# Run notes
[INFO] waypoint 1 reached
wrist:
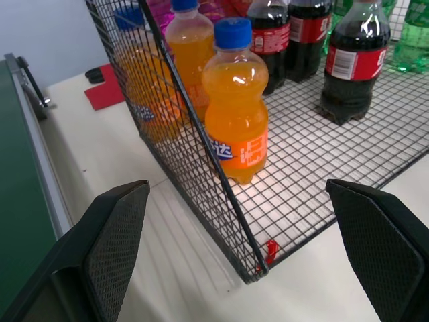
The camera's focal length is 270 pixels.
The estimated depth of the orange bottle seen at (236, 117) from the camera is 22.7 cm.
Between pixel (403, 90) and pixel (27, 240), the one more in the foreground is pixel (27, 240).
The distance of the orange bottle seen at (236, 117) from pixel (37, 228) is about 17.4 cm.
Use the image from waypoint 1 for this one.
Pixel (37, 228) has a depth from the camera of 18.9 cm.
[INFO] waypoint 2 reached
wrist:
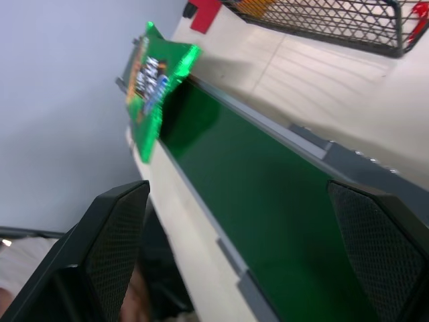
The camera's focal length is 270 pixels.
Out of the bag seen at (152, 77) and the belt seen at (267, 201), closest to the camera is the belt.
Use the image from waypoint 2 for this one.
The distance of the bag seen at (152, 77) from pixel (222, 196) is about 21.3 cm.
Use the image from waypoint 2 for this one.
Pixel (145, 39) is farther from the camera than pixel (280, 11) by 10.5 cm.
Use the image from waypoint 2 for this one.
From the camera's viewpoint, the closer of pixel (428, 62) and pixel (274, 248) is pixel (274, 248).
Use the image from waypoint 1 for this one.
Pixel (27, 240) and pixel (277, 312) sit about 18.8 cm from each other.
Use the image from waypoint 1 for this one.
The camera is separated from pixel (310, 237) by 23.4 cm.
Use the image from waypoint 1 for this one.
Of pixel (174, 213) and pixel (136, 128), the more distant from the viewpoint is pixel (136, 128).
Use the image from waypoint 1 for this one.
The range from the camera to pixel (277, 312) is 19.7 cm.
